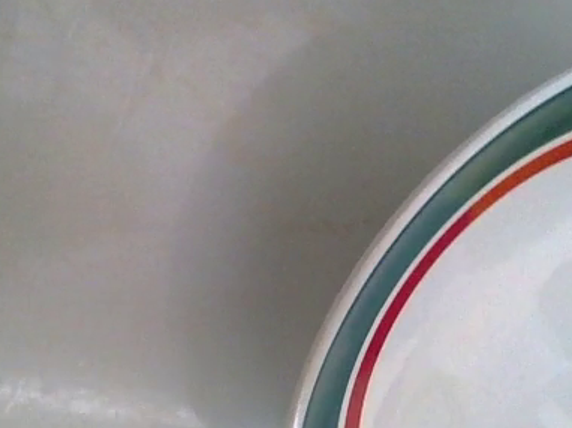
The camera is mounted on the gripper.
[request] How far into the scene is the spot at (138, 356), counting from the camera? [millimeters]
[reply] 139 mm or so.
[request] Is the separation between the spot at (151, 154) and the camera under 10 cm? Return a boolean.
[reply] False
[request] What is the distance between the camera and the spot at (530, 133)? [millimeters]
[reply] Roughly 137 mm.
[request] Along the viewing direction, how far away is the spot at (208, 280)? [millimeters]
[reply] Approximately 142 mm.
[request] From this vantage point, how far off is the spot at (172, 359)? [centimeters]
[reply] Depth: 14.4 cm.
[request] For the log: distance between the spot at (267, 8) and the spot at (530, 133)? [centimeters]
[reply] Straight line: 6.4 cm.
